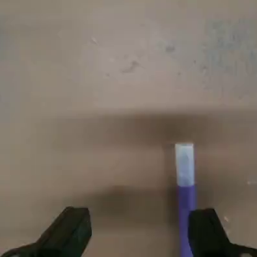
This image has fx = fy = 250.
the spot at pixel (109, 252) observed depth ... 23.7 cm.
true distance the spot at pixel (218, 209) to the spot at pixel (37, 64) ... 20.1 cm.
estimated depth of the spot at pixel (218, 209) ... 21.9 cm.
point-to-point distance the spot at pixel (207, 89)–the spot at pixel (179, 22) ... 5.8 cm.
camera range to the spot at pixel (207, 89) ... 20.5 cm.
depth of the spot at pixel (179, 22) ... 20.1 cm.
